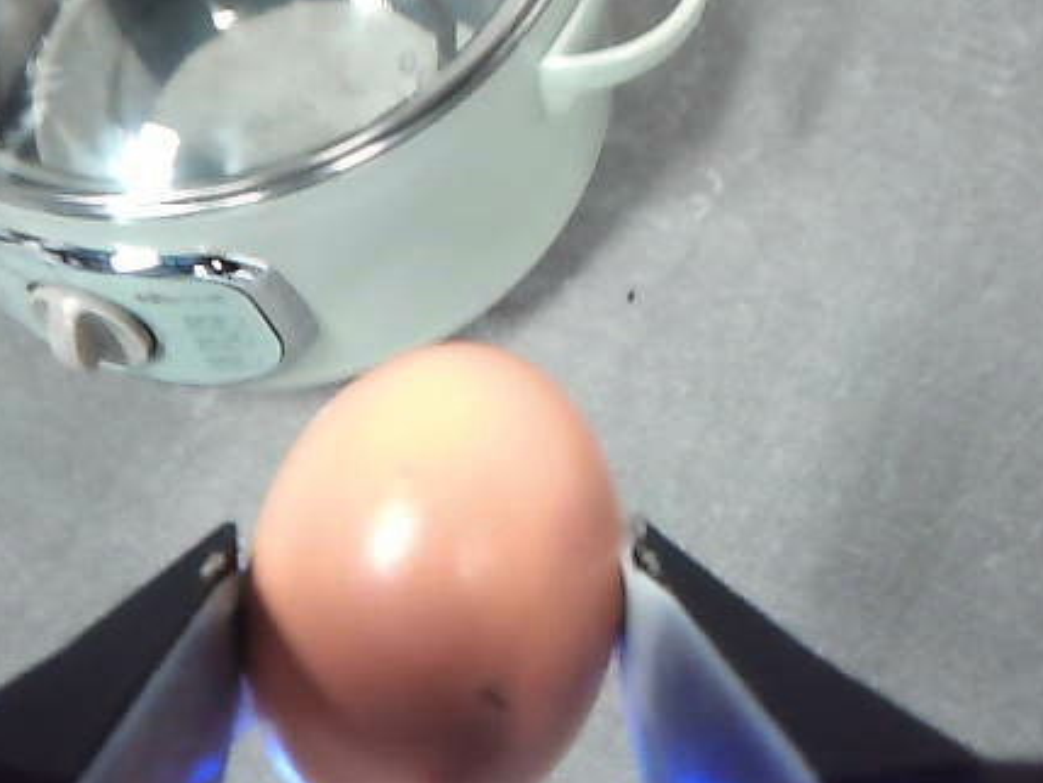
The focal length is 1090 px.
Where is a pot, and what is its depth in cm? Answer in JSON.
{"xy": [237, 69], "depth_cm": 45.4}
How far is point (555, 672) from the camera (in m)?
0.107
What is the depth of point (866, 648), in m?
0.346
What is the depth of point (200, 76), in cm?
45.5
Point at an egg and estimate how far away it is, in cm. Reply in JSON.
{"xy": [438, 587], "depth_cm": 10.4}
